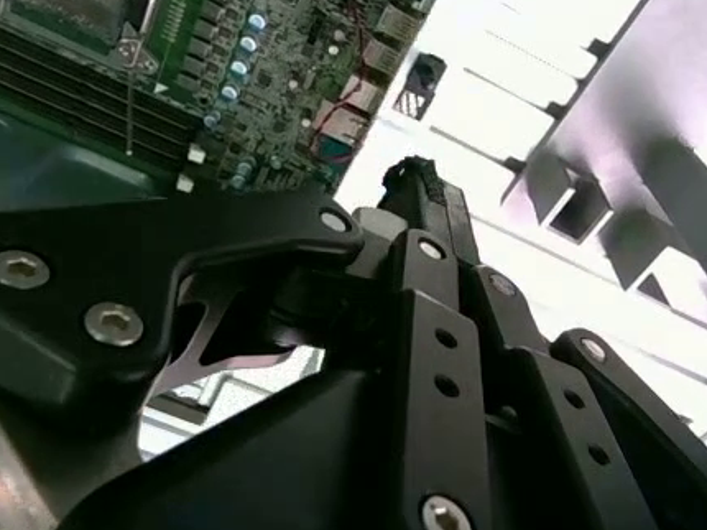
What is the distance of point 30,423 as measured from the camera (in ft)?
0.247

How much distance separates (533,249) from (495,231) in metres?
0.029

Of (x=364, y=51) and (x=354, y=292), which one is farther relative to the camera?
(x=364, y=51)

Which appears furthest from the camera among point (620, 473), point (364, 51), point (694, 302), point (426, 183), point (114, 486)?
point (694, 302)

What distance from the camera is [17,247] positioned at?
0.265 feet

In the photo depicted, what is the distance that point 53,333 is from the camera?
2.84 inches

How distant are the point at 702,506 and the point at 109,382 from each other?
0.084 m

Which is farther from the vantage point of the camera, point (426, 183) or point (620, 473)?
point (426, 183)

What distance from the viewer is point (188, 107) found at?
357 millimetres

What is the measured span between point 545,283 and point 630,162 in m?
0.099

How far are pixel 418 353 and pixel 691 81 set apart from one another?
32.8cm

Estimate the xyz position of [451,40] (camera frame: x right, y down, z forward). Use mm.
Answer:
(28, -64, 183)

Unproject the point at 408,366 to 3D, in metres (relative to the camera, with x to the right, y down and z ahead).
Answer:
(0.007, 0.013, 0.086)

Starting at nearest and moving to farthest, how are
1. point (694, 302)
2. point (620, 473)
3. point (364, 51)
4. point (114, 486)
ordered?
point (114, 486)
point (620, 473)
point (364, 51)
point (694, 302)

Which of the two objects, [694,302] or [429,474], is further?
[694,302]

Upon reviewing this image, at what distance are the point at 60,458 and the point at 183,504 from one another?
0.74 inches

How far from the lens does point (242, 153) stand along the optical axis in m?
0.371

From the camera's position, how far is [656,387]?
0.472 metres

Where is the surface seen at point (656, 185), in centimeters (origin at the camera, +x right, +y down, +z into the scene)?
(17.3, -4.6, 36.4)

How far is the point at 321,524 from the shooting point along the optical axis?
6.9 centimetres

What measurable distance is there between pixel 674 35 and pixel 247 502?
1.152 ft

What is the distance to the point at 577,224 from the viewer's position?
1.193ft

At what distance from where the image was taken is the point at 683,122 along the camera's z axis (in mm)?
356
